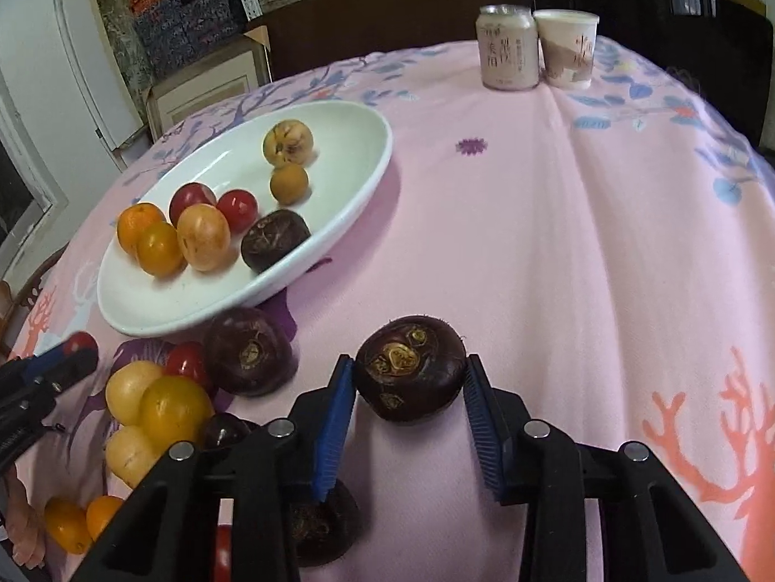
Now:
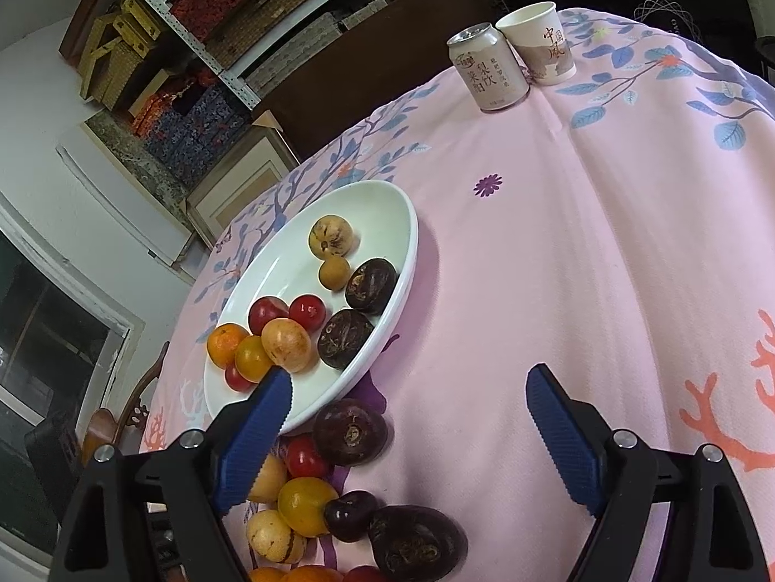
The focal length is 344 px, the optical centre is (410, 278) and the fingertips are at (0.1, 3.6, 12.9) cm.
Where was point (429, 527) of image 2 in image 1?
[323, 497]
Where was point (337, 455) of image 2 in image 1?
[226, 375]
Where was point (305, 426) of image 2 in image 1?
[196, 332]
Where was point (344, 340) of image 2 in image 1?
[279, 237]
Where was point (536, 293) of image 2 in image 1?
[503, 259]
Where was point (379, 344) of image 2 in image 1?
[306, 260]
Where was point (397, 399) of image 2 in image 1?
[311, 330]
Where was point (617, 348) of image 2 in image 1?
[584, 338]
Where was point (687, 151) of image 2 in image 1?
[685, 186]
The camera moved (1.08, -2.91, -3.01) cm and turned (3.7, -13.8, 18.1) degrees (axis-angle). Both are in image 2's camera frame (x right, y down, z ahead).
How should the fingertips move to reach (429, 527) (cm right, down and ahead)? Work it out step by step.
Same point in image 1: (323, 497)
Lens distortion: too large to triangulate
Depth ~ 12.4 cm
Right of the camera ~ 0.9 cm
Down from the camera ~ 11.1 cm
From the fingertips = (right, down, depth) - fingertips = (0.9, 11.1, 12.4) - (0.1, 3.6, 12.9) = (0.8, 7.5, -0.5) cm
Between the fingers? no
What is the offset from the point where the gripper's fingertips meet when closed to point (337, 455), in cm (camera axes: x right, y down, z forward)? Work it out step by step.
Same point in image 1: (226, 375)
Lens distortion: too large to triangulate
Depth ~ 16.9 cm
Right of the camera ~ -4.0 cm
Down from the camera ~ 9.8 cm
From the fingertips = (right, down, depth) - fingertips = (-4.0, 9.8, 16.9) - (0.1, 3.6, 12.9) = (-4.1, 6.2, 4.0) cm
Between the fingers? no
